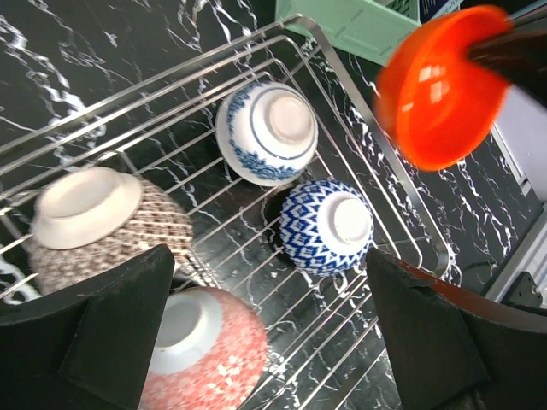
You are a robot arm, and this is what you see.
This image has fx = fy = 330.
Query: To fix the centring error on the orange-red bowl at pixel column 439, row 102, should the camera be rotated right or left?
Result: Right
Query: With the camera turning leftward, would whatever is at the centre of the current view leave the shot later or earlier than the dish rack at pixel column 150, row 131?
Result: Earlier
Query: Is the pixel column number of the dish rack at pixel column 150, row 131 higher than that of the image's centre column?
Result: No
